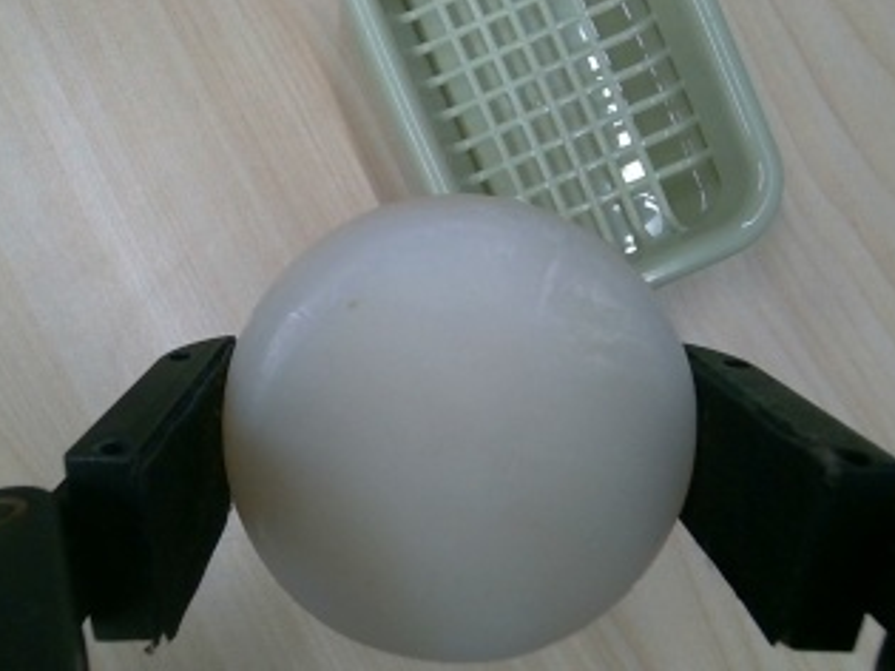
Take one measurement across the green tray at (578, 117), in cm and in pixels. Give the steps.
Physical span ≈ 9.5 cm
Edges: (396, 137), (771, 137)
Span in pixels = 771 − 396 = 375 px
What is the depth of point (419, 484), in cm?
7.8
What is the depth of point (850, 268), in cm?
18.5
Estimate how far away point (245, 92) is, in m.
0.188
